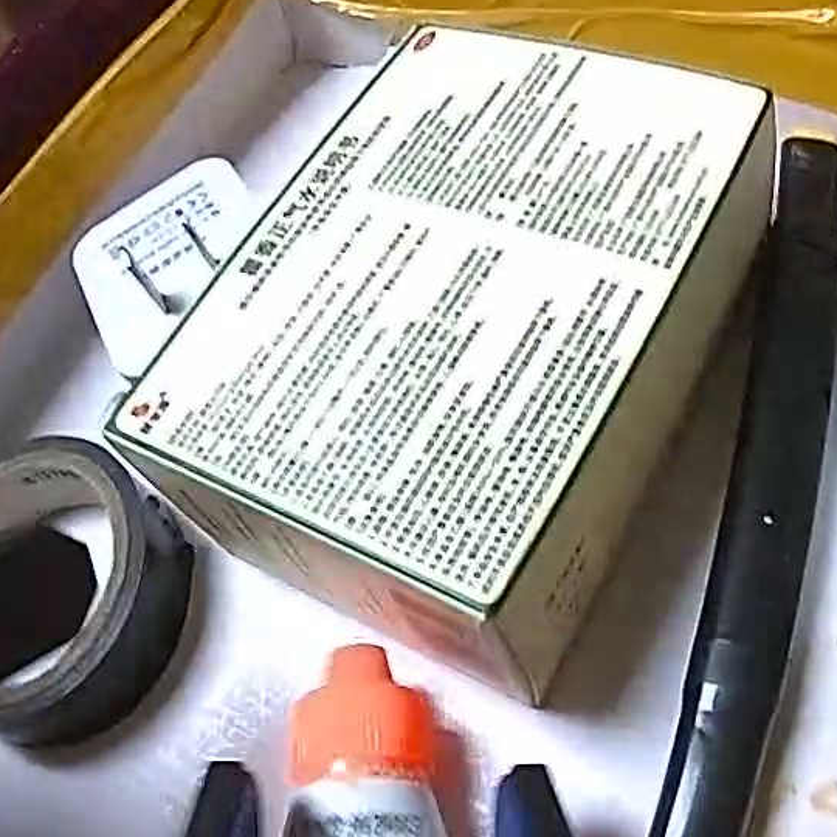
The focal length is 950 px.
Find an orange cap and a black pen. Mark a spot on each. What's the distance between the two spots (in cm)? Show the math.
Orange cap: pixel (366, 729), depth ≈ 13.0 cm
Black pen: pixel (757, 529), depth ≈ 13.4 cm
Offset in the image plane ≈ 6.5 cm
Depth offset = 13.4 − 13.0 = 0.4 cm
Total distance = √(offset in the image plane² + depth offset²) = √(6.5² + 0.4²) = 6.5 cm
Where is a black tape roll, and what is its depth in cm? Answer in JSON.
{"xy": [154, 626], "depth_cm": 16.5}
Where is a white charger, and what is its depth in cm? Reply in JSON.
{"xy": [152, 265], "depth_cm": 18.4}
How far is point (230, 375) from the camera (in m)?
0.140
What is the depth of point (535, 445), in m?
0.119
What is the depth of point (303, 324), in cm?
13.9
